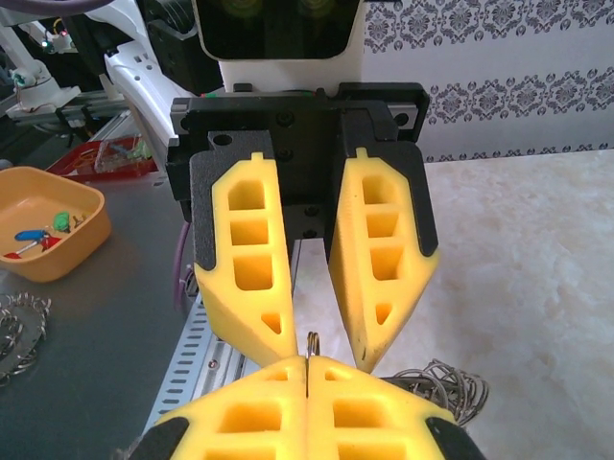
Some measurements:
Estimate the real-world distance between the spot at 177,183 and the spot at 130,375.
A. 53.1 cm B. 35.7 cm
B.

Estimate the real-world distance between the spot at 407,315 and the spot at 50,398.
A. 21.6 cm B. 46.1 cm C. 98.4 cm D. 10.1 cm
B.

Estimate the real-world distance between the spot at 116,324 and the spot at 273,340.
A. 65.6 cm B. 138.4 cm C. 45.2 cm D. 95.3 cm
C.

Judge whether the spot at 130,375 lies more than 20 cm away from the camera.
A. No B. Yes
B.

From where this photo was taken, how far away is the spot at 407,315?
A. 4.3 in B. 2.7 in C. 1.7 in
A.

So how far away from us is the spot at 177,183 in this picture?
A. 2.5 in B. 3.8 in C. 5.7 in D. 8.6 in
C.

